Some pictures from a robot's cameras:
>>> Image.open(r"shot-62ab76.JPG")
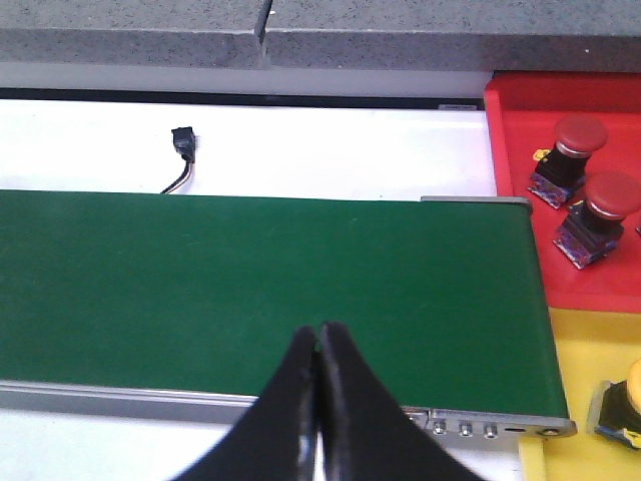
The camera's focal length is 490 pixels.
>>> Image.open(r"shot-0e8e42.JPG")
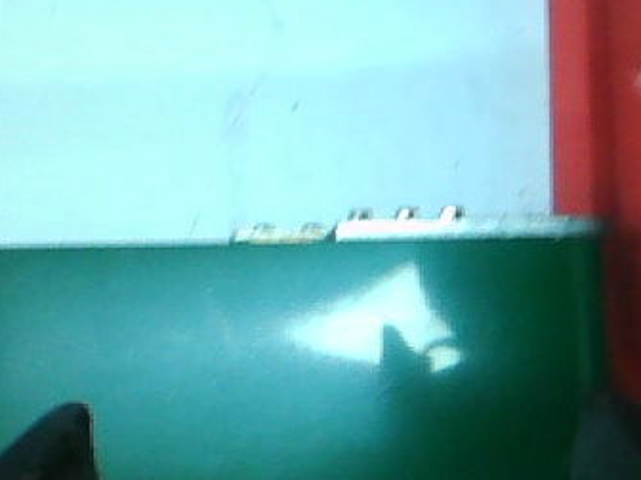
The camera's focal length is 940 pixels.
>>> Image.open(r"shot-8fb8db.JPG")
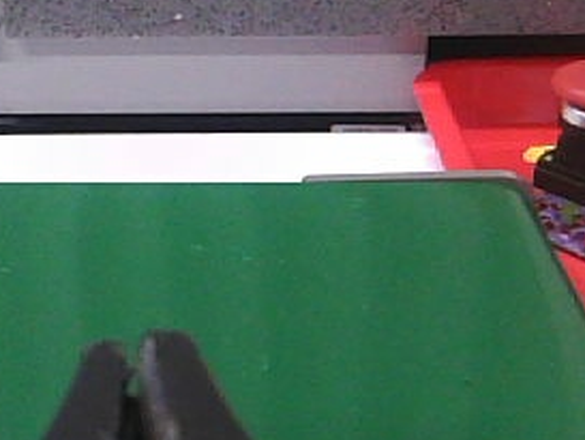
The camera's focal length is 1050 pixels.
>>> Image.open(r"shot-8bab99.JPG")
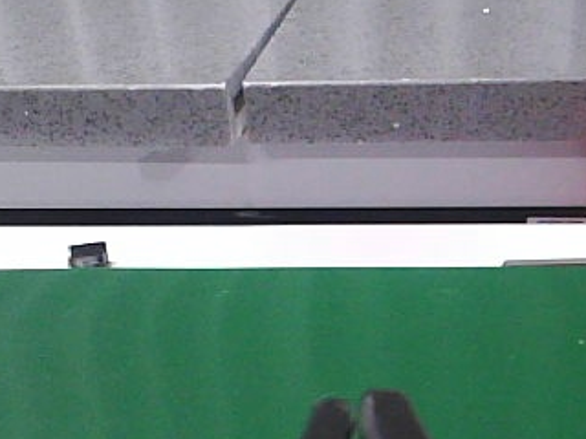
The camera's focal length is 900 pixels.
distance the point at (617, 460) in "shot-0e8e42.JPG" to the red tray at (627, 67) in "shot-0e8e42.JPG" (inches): 10.3
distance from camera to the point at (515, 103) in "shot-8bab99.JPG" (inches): 19.8
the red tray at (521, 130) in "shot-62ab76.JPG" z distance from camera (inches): 19.1
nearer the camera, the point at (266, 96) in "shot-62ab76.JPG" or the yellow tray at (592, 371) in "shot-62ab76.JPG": yellow tray at (592, 371) in "shot-62ab76.JPG"
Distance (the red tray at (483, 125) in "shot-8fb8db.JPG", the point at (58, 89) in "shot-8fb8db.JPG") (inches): 8.7
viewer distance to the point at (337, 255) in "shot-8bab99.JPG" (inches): 20.9
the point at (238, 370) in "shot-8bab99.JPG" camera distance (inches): 12.7
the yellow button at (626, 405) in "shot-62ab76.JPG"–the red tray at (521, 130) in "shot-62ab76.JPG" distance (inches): 10.9
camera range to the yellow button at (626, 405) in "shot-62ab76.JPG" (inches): 11.6
